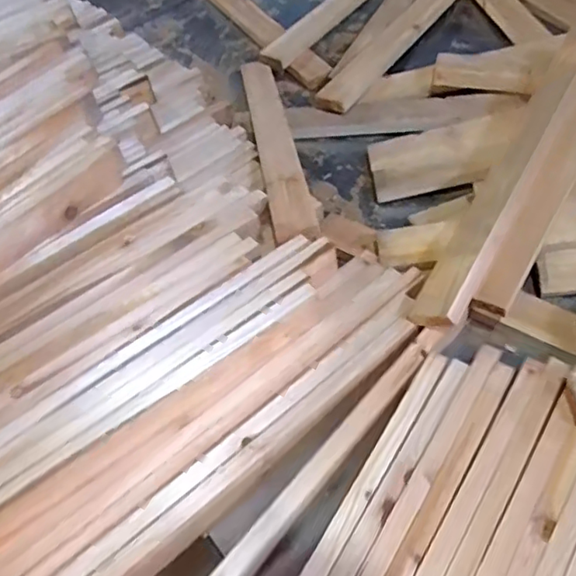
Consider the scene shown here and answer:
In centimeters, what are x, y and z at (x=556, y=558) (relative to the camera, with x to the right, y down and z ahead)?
(21.6, 21.8, 48.1)

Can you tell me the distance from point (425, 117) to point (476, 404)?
1.532ft

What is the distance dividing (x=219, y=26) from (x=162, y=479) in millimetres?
927

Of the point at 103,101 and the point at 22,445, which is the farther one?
the point at 103,101

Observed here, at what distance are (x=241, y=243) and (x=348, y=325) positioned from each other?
0.151 m

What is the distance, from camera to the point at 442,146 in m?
0.813

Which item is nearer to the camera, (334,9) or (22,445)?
(22,445)

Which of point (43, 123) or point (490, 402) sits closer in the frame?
point (490, 402)

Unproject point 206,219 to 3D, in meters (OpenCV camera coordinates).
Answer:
(-0.095, -0.080, 0.697)

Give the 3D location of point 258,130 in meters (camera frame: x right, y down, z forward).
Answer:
(-0.042, -0.225, 0.850)

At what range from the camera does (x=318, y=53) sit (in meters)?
1.059

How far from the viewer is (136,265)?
26.51 inches

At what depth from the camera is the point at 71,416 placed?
560mm

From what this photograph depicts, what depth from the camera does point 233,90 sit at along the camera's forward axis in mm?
1027

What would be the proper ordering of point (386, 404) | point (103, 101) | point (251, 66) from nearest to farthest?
point (386, 404)
point (103, 101)
point (251, 66)

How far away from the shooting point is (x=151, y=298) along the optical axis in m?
0.633

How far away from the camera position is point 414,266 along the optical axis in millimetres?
688

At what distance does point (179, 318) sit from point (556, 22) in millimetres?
807

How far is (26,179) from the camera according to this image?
0.713 m

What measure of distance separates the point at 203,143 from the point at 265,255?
299 mm

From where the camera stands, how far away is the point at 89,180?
0.721m

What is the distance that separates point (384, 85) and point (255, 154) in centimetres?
26.1

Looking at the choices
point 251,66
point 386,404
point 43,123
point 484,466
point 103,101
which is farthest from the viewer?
point 251,66
